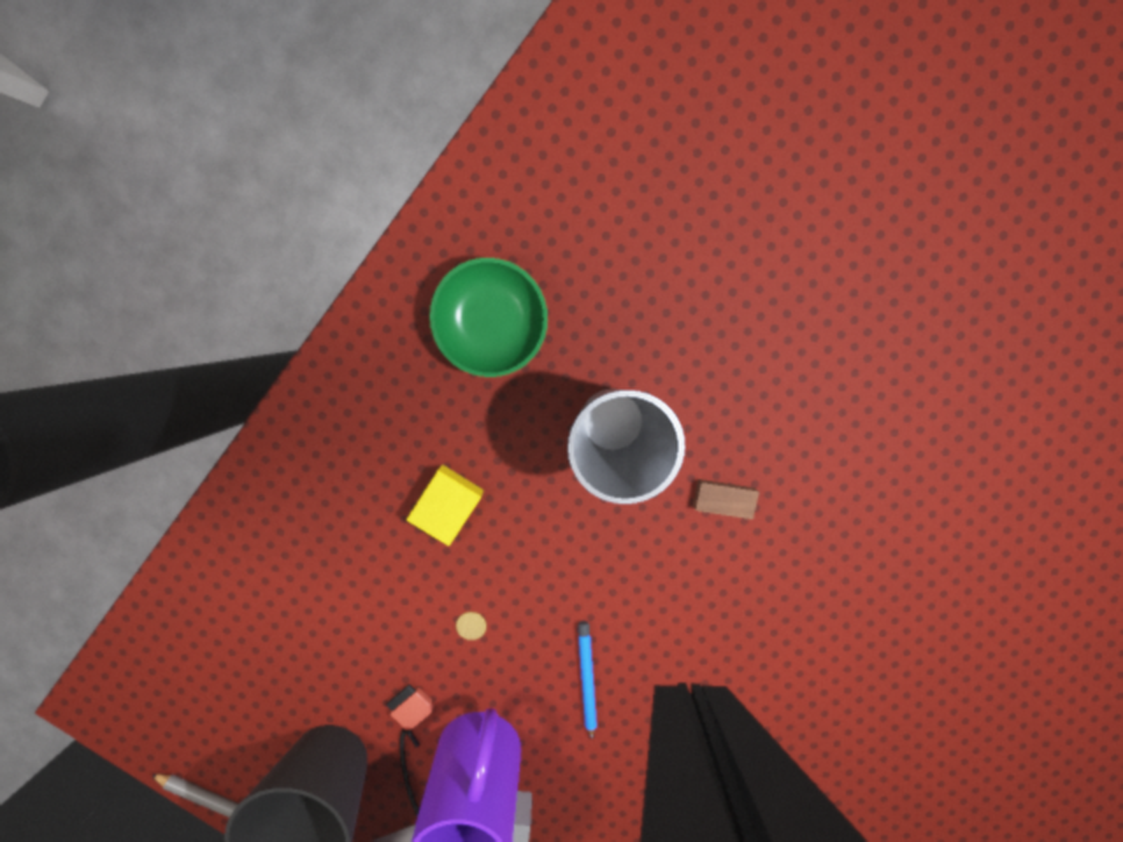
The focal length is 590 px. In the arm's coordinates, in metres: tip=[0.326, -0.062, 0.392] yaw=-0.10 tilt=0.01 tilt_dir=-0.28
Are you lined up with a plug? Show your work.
Plug: pixel (409, 706)
Where the gripper would land: (596, 429)
Error right in the image ≈ -0.153 m
Error up in the image ≈ -0.232 m
Image right, in the arm's axes = (cos(yaw), sin(yaw)) = (cos(-0.10), sin(-0.10)) = (0.995, -0.100)
Image up, in the arm's axes = (-sin(yaw), cos(yaw)) = (0.100, 0.995)
Move = error right × image right + error up × image up = -0.153 × (0.995, -0.100) + (-0.232) × (0.100, 0.995) = (-0.175, -0.216) m
Goal = tip + move = (0.326, -0.062) + (-0.175, -0.216) = (0.151, -0.278) m
Length of the move = √((-0.175)² + (-0.216)²) = 0.278 m
Lined up (within 0.02 m)? 0.278 ≥ 0.02, so no
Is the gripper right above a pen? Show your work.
Pen: pixel (586, 676)
Where the gripper would land: (596, 429)
Error right in the image ≈ -0.006 m
Error up in the image ≈ -0.206 m
Image right, in the arm's axes = (cos(yaw), sin(yaw)) = (cos(-0.10), sin(-0.10)) = (0.995, -0.100)
Image up, in the arm's axes = (-sin(yaw), cos(yaw)) = (0.100, 0.995)
Move = error right × image right + error up × image up = -0.006 × (0.995, -0.100) + (-0.206) × (0.100, 0.995) = (-0.027, -0.204) m
Goal = tip + move = (0.326, -0.062) + (-0.027, -0.204) = (0.299, -0.266) m
Length of the move = √((-0.027)² + (-0.204)²) = 0.206 m
Lined up (within 0.02 m)? 0.206 ≥ 0.02, so no
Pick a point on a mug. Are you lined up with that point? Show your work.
Mug: pixel (465, 795)
Where the gripper would land: (596, 429)
Error right in the image ≈ -0.094 m
Error up in the image ≈ -0.246 m
Image right, in the arm's axes = (cos(yaw), sin(yaw)) = (cos(-0.10), sin(-0.10)) = (0.995, -0.100)
Image up, in the arm's axes = (-sin(yaw), cos(yaw)) = (0.100, 0.995)
Move = error right × image right + error up × image up = -0.094 × (0.995, -0.100) + (-0.246) × (0.100, 0.995) = (-0.118, -0.235) m
Goal = tip + move = (0.326, -0.062) + (-0.118, -0.235) = (0.208, -0.297) m
Length of the move = √((-0.118)² + (-0.235)²) = 0.263 m
Lined up (within 0.02 m)? 0.263 ≥ 0.02, so no
